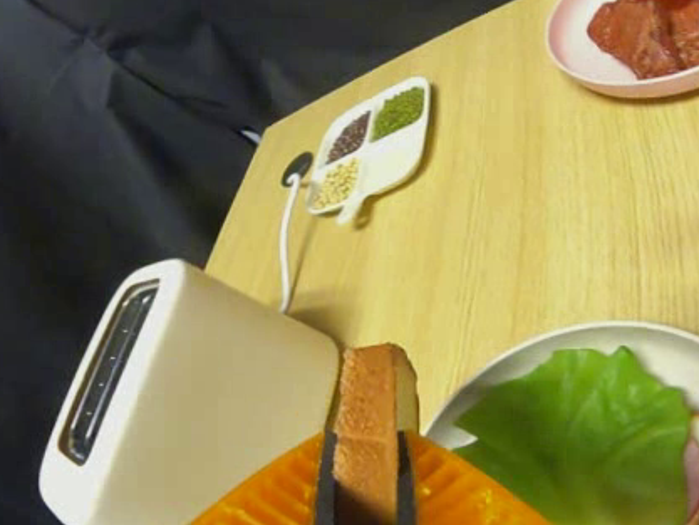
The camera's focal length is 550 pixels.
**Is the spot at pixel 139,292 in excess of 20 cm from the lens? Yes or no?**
Yes.

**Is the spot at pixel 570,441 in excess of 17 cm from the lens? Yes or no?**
Yes.

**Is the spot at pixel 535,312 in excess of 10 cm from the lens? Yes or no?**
Yes.

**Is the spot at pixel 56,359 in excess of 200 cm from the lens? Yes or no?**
No.

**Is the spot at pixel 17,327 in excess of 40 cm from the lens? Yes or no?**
Yes.

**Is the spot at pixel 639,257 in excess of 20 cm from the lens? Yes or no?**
Yes.

